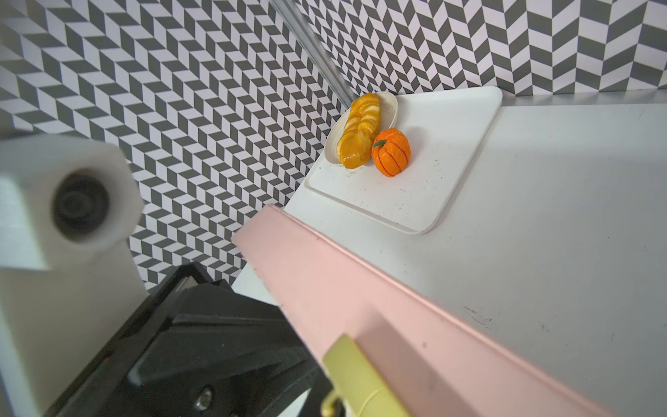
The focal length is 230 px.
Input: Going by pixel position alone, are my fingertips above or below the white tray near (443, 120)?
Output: below
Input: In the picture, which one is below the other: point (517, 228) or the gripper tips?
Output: the gripper tips
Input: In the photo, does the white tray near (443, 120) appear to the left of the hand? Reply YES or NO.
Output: NO
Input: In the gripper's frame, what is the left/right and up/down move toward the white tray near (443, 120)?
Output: right by 163 mm / up by 44 mm
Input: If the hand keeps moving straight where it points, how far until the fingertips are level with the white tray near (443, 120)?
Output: 370 mm
